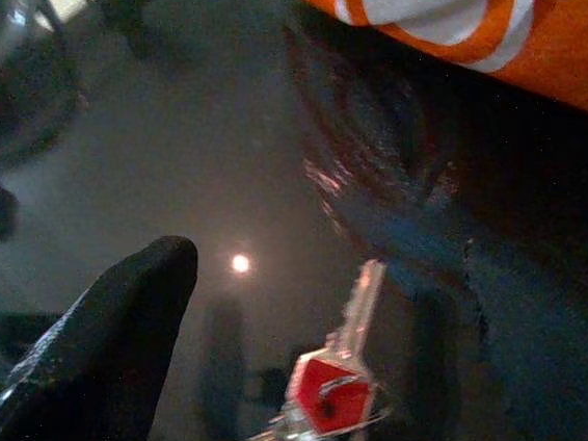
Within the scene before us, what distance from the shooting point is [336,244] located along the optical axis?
13.7cm

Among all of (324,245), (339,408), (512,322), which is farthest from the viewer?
(324,245)

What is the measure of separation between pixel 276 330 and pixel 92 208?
0.082 meters

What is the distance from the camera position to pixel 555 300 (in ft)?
0.242

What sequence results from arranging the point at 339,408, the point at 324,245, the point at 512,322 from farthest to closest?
the point at 324,245
the point at 339,408
the point at 512,322

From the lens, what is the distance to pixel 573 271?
0.406 ft

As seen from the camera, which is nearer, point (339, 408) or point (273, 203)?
point (339, 408)

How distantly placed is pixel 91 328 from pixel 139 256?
0.076 feet

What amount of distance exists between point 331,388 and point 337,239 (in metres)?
0.049

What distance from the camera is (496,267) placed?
0.081 m

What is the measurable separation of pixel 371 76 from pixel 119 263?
122 millimetres

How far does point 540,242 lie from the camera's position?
13.0cm

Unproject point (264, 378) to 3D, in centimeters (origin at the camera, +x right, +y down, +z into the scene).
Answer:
(-0.9, 4.6, 12.3)

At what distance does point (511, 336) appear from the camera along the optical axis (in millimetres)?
77

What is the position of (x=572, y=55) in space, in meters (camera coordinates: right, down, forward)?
(0.079, -0.046, 0.114)

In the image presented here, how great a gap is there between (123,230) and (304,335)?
74 mm

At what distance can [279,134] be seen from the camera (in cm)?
15.6

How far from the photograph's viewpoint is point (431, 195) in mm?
141

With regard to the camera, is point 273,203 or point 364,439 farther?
point 273,203

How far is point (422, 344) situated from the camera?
0.388 ft

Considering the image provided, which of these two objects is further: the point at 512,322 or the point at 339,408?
the point at 339,408

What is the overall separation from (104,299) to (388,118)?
12.0 centimetres

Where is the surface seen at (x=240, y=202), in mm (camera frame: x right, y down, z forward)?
(-19, -6, 148)
